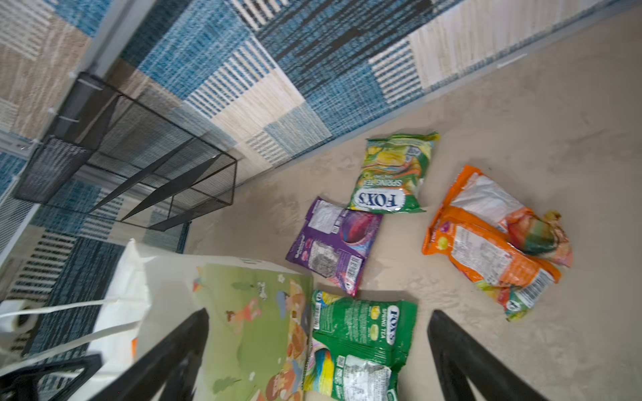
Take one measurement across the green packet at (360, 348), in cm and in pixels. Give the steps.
True size ~ 14.1 cm
Opposite edges: (311, 343), (407, 354)
Apparent size = sqrt((407 - 311)**2 + (354 - 343)**2) = 97 px
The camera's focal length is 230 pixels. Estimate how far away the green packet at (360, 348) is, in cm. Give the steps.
Distance from the camera = focal length * true size / apparent size = 230 * 14.1 / 97 = 33.4 cm
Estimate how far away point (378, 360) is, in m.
0.287
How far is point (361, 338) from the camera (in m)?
0.310
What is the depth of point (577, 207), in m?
0.260
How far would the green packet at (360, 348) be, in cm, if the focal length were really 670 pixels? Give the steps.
Distance from the camera = focal length * true size / apparent size = 670 * 14.1 / 97 = 97.4 cm
